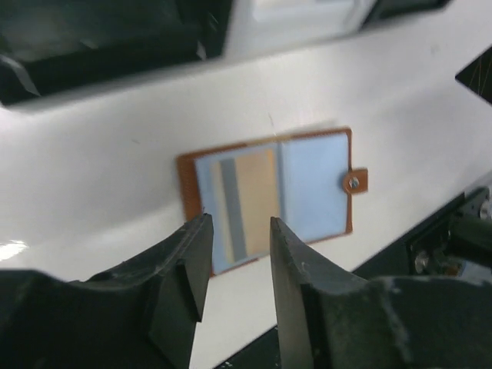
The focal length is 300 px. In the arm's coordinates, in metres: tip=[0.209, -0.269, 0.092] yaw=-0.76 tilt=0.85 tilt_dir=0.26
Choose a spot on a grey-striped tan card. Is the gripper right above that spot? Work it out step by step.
Grey-striped tan card: at (250, 201)
Where the gripper would land: (187, 190)
Offset right in the image: about 0.051 m
Offset up in the image: about -0.014 m
Image right, in the arm's axes = (cos(yaw), sin(yaw)) = (cos(-0.76), sin(-0.76)) = (0.725, -0.689)
Image up, in the arm's axes = (-sin(yaw), cos(yaw)) = (0.689, 0.725)
Move = offset right * image right + offset up * image up = 0.051 * (0.725, -0.689) + (-0.014) * (0.689, 0.725) = (0.027, -0.045) m
Target = tip + move = (0.209, -0.269) + (0.027, -0.045) = (0.236, -0.314) m
Length of the move = sqrt(0.027^2 + (-0.045)^2) = 0.052 m
Lined up (within 0.02 m)? 0.052 >= 0.02, so no
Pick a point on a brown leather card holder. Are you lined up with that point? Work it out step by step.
Brown leather card holder: at (269, 193)
Where the gripper would land: (187, 190)
Offset right in the image: about 0.069 m
Offset up in the image: about -0.009 m
Image right, in the arm's axes = (cos(yaw), sin(yaw)) = (cos(-0.76), sin(-0.76)) = (0.725, -0.689)
Image up, in the arm's axes = (-sin(yaw), cos(yaw)) = (0.689, 0.725)
Move = offset right * image right + offset up * image up = 0.069 * (0.725, -0.689) + (-0.009) * (0.689, 0.725) = (0.044, -0.054) m
Target = tip + move = (0.209, -0.269) + (0.044, -0.054) = (0.253, -0.323) m
Length of the move = sqrt(0.044^2 + (-0.054)^2) = 0.070 m
Lined up (within 0.02 m)? 0.070 >= 0.02, so no
